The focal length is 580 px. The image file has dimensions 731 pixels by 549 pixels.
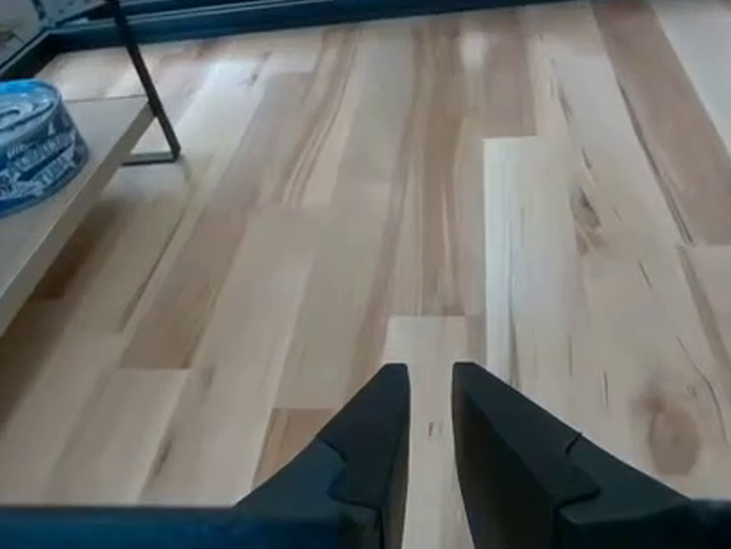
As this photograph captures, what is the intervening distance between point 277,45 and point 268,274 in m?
0.292

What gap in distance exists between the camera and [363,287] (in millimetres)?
284

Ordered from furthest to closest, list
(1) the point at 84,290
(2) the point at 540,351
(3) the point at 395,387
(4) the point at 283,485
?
(1) the point at 84,290, (2) the point at 540,351, (3) the point at 395,387, (4) the point at 283,485

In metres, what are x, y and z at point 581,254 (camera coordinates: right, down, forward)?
(0.104, -0.009, 0.276)

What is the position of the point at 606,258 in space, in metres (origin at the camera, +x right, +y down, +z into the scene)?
(0.115, -0.008, 0.272)

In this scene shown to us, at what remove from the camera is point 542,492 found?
0.199ft

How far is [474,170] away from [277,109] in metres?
0.167

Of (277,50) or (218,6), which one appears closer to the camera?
(277,50)

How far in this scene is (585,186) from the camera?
31.2 cm

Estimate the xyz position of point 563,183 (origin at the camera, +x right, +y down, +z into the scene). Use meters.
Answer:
(0.110, -0.050, 0.317)

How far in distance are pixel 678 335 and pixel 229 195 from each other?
25.7cm

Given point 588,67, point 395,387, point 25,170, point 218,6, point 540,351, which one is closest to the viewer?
point 395,387

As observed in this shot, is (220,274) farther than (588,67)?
No

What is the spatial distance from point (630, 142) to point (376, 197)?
152 mm

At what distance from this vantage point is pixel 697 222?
0.914ft

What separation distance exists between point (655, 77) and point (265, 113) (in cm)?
27.0

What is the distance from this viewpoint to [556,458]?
0.067 metres

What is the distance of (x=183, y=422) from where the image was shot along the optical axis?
243 millimetres

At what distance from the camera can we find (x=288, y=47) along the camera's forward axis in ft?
1.662

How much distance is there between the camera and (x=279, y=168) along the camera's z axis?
0.371m

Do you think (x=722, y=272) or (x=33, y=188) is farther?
(x=33, y=188)

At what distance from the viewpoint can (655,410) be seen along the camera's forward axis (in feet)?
0.695

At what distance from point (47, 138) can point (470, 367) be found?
0.276 metres
